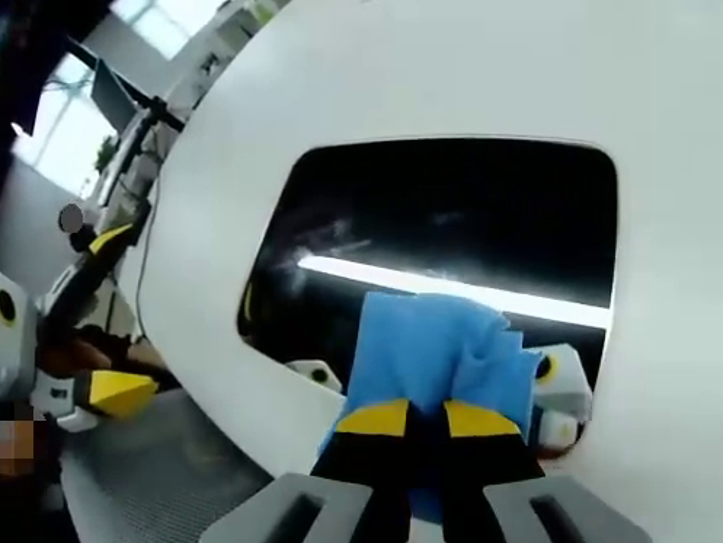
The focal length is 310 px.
The spot at 312,35 is how far from the camera?

38.5 centimetres

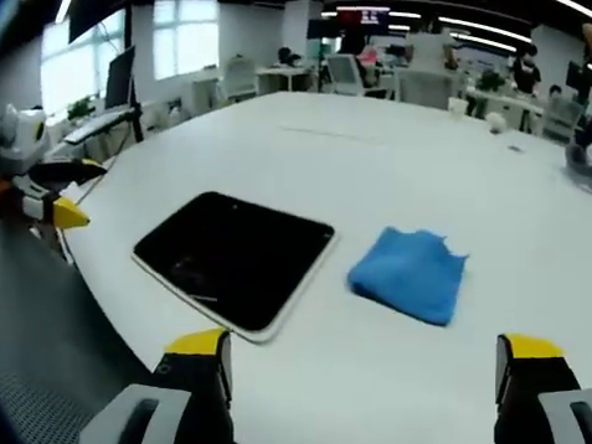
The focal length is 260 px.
The spot at 555,164 is how far from the camera?

48.1 centimetres

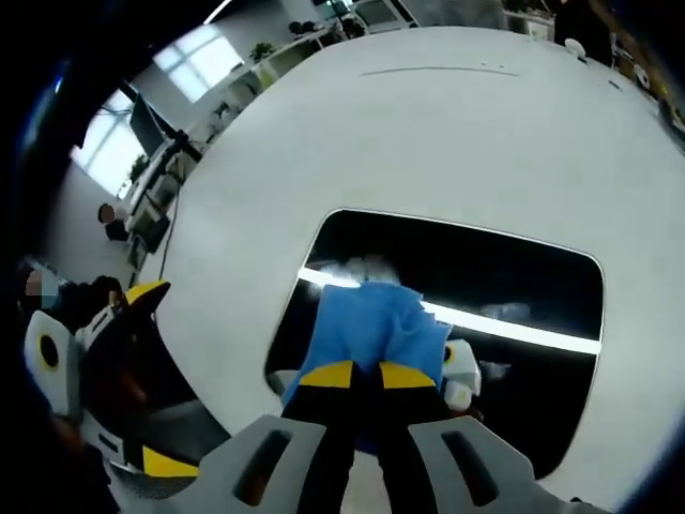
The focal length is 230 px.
The spot at 222,120 is how far from the camera?

328.8 centimetres

